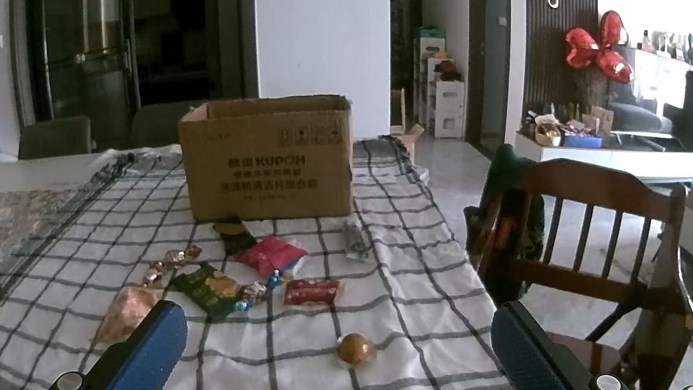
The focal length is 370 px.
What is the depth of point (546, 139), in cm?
207.0
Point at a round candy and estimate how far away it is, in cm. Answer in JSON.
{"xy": [355, 347], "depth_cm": 27.7}
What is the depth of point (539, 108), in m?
2.381
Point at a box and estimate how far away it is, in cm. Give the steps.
Pixel: (270, 163)
Opposite edges: (182, 162), (351, 155)
Apparent span = sqrt((351 - 182)**2 + (162 - 155)**2) = 169 px
Actual span ~ 22.7 cm
Distance from the camera = focal length * actual span / apparent span = 370 * 22.7 / 169 = 49.7 cm
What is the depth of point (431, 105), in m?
3.756
